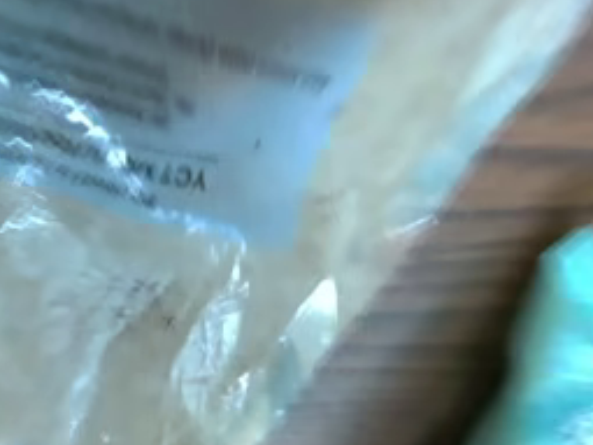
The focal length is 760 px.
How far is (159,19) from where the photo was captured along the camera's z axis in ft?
0.385

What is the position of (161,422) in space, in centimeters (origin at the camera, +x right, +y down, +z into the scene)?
(-2.8, 4.1, 14.9)

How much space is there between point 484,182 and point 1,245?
0.280 ft

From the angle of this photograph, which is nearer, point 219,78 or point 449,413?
point 219,78

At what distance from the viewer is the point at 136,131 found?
0.125 m

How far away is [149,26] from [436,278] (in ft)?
0.223

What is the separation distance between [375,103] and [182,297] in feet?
0.159

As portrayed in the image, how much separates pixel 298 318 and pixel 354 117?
0.131ft

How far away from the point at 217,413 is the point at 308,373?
0.066 ft

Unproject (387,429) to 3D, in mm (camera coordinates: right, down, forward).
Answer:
(19, 43, 158)

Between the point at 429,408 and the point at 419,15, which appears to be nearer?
the point at 419,15

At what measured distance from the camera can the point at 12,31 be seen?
0.380 ft

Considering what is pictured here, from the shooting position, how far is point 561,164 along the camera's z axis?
0.134 meters

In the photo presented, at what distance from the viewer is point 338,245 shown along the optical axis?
138 millimetres

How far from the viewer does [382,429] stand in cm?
15.8

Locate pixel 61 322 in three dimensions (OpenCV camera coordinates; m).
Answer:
(-0.045, 0.019, 0.139)

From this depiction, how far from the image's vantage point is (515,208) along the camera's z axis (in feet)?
0.450

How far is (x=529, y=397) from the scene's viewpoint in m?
0.136

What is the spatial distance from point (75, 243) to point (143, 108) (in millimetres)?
27

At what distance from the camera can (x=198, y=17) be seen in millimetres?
118
